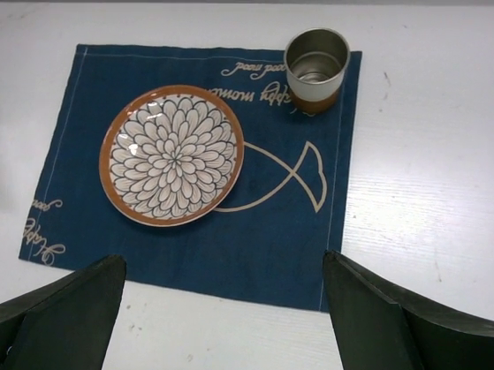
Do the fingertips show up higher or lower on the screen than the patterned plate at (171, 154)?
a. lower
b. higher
a
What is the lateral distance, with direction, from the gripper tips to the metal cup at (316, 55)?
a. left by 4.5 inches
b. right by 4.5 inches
b
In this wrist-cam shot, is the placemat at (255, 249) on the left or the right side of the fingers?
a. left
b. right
b
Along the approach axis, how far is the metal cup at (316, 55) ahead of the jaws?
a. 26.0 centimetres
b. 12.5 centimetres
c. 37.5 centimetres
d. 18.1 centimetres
c
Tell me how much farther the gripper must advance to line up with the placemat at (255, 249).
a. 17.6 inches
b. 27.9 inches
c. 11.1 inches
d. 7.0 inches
d
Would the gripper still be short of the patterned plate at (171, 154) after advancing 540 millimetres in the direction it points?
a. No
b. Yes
a
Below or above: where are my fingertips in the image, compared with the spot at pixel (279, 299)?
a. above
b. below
a
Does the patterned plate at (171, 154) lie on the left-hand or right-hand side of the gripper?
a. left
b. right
a
